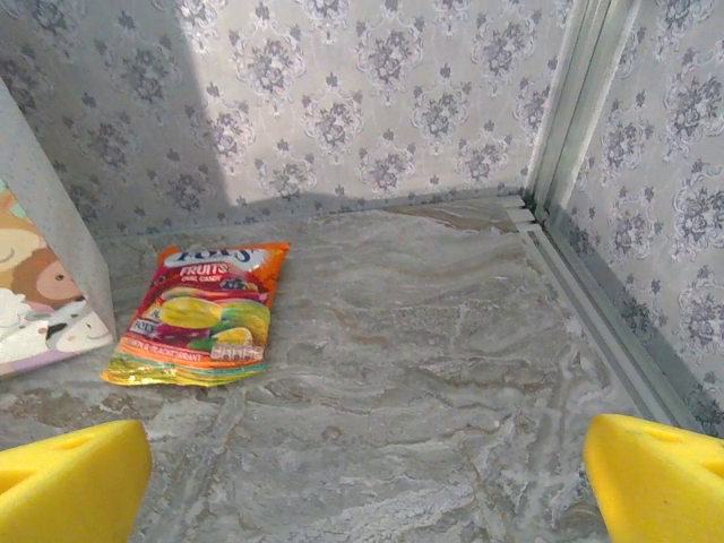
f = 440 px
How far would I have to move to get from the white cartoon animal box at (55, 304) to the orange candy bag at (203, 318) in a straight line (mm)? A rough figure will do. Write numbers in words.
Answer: one hundred nine millimetres
